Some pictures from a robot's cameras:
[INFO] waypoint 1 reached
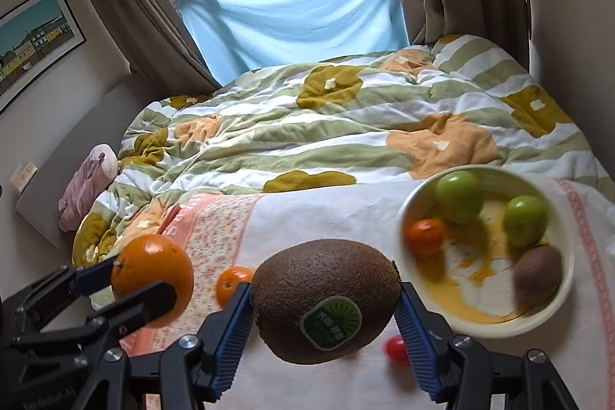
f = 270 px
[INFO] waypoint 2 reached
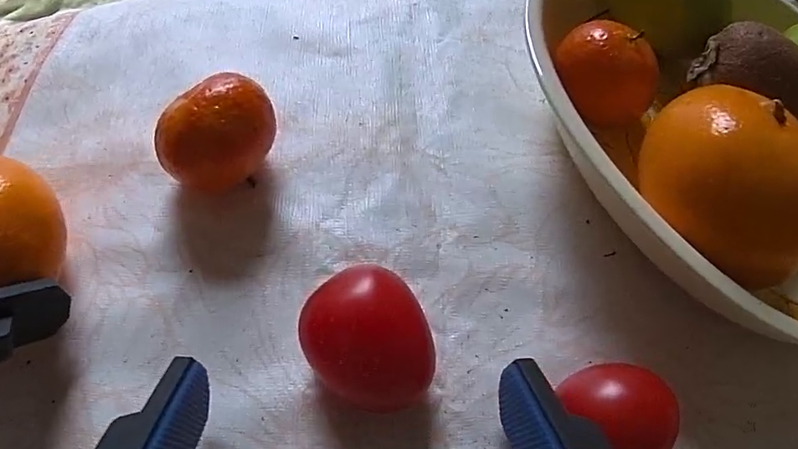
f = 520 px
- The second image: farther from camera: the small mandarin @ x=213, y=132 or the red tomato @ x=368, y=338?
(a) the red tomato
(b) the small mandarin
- (b) the small mandarin
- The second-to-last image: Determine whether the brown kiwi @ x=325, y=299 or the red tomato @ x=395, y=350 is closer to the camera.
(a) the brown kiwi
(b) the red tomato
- (a) the brown kiwi
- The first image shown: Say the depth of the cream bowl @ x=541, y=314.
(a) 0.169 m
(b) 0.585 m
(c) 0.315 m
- (a) 0.169 m
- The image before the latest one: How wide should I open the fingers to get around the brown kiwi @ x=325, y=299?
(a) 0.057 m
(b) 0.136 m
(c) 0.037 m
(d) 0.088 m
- (a) 0.057 m
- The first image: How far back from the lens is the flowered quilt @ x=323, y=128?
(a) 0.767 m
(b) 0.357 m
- (a) 0.767 m
